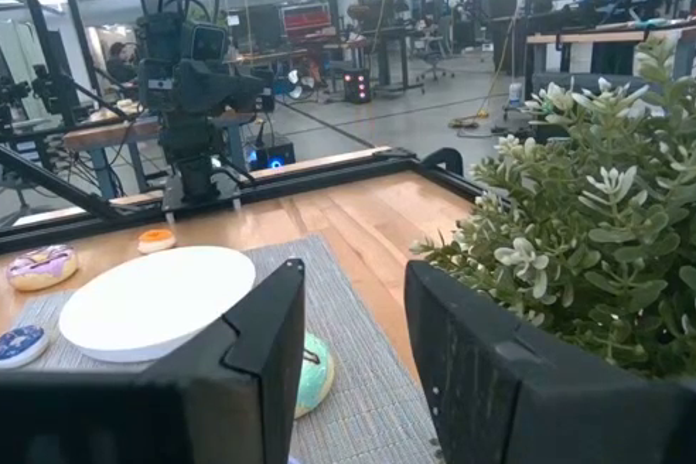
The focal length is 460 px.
Prompt: Tell me how to nudge the arm so it's aiming right at the white plate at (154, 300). (in cm)
Response: 17.4 cm left and 20.3 cm down

Prompt: Tell me the along-axis distance from the gripper's tips to the white plate. (in cm)
Response: 33.7 cm

